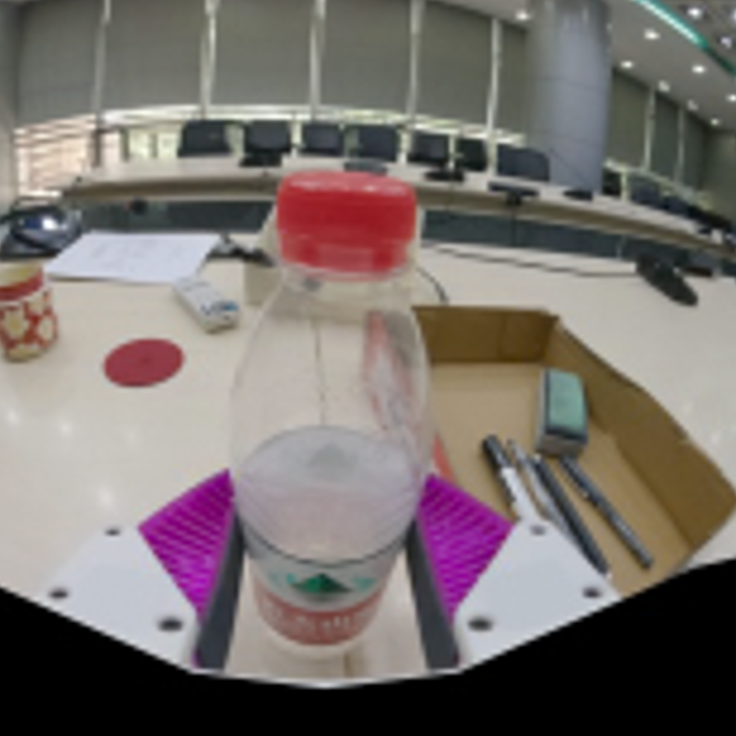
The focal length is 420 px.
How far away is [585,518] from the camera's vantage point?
282 mm

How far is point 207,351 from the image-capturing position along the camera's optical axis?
0.433m

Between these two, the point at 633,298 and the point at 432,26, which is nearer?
the point at 633,298

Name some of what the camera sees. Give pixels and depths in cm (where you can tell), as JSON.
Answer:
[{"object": "water bottle", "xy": [332, 446]}, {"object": "red cap", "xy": [346, 227]}, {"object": "open cardboard box", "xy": [628, 465], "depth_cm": 33.0}, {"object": "patterned cup", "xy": [21, 313], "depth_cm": 32.7}, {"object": "flat red disc", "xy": [145, 360], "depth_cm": 39.8}]

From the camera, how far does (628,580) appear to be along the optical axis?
225 mm

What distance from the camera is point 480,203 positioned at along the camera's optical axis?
1.798 m

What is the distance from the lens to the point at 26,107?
3.024m

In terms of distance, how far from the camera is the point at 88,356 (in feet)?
1.271

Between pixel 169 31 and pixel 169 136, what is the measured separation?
1.404m

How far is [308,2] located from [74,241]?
201.49 inches

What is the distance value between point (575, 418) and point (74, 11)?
238.60 inches

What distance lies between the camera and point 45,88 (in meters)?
3.007

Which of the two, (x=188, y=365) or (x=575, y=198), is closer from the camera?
(x=188, y=365)

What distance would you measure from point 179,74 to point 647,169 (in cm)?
788.8

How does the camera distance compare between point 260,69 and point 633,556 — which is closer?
point 633,556

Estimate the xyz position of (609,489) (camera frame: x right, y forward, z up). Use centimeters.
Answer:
(21.0, 30.6, -11.2)

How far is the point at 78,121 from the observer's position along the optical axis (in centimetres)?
346.9

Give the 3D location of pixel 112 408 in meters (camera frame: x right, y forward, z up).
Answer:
(-0.230, 0.330, -0.045)
